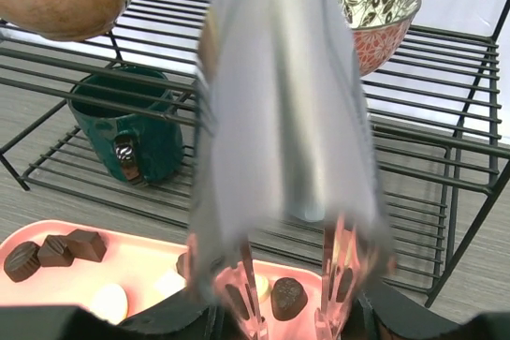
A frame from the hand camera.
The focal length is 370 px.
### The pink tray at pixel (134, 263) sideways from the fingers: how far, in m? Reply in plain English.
The sideways correction needed to align the end effector with the pink tray at pixel (134, 263) is 0.147 metres to the left.

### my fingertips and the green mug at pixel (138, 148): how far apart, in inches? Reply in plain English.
The gap between the jaw tips and the green mug at pixel (138, 148) is about 9.0 inches.

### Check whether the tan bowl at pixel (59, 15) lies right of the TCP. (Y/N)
N.

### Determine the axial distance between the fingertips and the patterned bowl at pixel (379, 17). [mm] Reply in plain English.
Counting only the direction the gripper points, the patterned bowl at pixel (379, 17) is ahead of the jaw tips by 194 millimetres.

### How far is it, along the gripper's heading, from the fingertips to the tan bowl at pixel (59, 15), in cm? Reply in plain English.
To be level with the tan bowl at pixel (59, 15), the gripper must still advance 19.5 centimetres.

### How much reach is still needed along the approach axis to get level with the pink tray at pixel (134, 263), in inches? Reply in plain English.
The forward distance from the fingertips along the gripper's axis to the pink tray at pixel (134, 263) is 3.7 inches.

